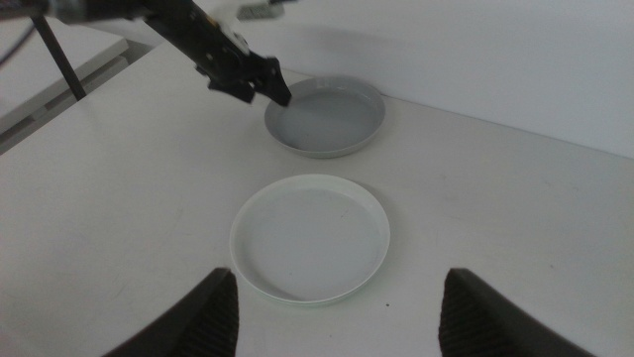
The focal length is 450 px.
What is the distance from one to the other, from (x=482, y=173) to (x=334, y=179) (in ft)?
0.649

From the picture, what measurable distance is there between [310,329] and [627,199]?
415 millimetres

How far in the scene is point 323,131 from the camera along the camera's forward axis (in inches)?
26.65

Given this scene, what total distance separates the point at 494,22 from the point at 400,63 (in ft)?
0.491

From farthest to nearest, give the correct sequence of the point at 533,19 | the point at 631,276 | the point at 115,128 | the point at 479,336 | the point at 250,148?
the point at 115,128 > the point at 250,148 > the point at 533,19 > the point at 631,276 > the point at 479,336

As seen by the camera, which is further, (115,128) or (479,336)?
(115,128)

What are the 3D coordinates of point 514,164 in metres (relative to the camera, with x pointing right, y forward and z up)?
(0.273, 0.602, 0.022)

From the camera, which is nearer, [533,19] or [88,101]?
[533,19]

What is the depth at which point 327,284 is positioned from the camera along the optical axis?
1.609ft

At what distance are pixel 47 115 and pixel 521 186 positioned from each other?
32.06 inches

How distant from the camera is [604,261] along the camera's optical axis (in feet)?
1.602

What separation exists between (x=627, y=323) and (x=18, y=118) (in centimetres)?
93.0

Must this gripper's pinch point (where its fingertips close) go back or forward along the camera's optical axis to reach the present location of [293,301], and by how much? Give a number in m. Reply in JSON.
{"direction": "forward", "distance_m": 0.348}

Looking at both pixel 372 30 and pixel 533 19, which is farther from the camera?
pixel 372 30

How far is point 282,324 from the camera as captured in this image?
465mm

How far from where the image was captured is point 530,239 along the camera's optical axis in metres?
0.516

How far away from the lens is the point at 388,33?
2.168ft

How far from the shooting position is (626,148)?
588mm

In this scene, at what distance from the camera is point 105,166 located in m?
0.658

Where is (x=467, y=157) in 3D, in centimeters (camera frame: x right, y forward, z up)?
(21.5, 61.8, 3.2)

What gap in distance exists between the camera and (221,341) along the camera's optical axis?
0.330 feet

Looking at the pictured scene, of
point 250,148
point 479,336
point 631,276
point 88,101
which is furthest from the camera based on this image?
point 88,101

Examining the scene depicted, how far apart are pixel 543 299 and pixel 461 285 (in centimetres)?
42.5

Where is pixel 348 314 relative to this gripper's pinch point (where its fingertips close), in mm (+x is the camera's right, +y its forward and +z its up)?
(32, 348, -107)

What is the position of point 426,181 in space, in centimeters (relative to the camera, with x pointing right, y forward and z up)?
(15.3, 59.0, -0.2)

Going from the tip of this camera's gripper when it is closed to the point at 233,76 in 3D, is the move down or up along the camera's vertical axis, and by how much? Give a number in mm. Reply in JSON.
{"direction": "up", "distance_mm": 166}

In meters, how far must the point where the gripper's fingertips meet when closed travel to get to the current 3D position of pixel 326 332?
0.358
